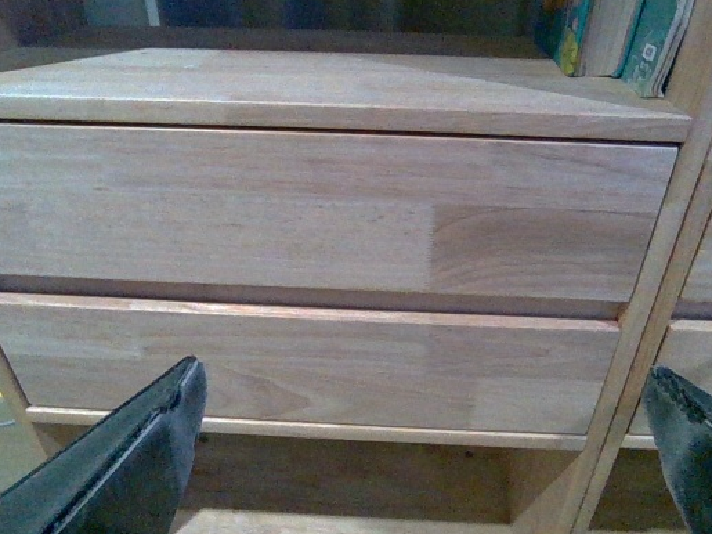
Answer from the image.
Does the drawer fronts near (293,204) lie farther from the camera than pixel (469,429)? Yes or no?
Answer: No.
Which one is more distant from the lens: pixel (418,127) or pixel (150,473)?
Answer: pixel (418,127)
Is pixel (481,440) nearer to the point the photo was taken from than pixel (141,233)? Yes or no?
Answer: No.
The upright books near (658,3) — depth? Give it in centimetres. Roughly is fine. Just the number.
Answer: 39
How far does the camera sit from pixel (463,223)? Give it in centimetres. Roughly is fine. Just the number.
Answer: 41
